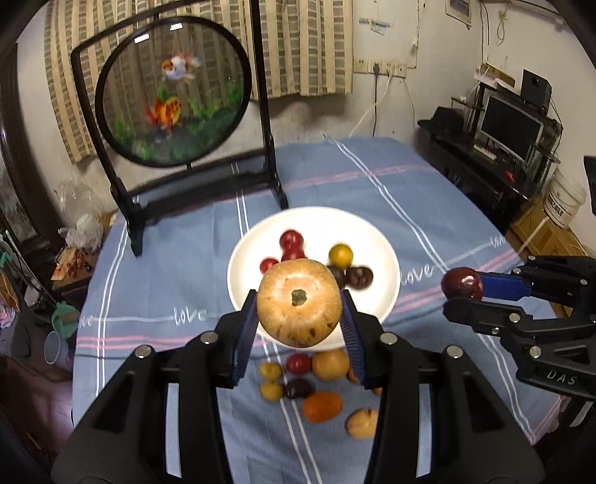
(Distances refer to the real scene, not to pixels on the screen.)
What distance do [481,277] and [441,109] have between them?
1279 millimetres

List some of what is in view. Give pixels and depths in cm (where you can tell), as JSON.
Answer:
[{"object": "black stand", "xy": [171, 93], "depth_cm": 30.1}, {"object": "speckled brown-yellow fruit", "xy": [299, 305], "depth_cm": 10.2}, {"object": "white plate", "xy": [384, 257], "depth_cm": 34.7}, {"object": "monitor", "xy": [510, 127]}, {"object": "blue striped tablecloth", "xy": [149, 268], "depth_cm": 37.5}]

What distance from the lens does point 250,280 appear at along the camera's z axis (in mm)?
342

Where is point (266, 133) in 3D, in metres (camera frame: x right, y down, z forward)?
(-0.063, -0.205, 0.424)

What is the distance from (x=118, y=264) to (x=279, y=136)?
0.963m

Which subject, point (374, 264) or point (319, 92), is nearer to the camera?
point (374, 264)

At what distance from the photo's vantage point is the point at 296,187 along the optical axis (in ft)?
1.702

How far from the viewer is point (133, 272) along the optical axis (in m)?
0.366

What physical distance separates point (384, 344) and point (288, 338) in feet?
0.147

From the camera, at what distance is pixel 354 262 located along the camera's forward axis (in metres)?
0.363

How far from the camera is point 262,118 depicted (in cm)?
40.4

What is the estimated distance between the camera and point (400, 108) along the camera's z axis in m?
1.082

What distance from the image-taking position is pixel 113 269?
36.2cm

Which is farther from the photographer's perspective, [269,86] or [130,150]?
[269,86]

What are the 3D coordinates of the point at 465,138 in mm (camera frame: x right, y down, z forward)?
(934, -543, 935)

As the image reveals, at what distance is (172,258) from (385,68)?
1.277 metres

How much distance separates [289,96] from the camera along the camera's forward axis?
949mm

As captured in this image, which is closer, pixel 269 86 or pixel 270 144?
pixel 270 144
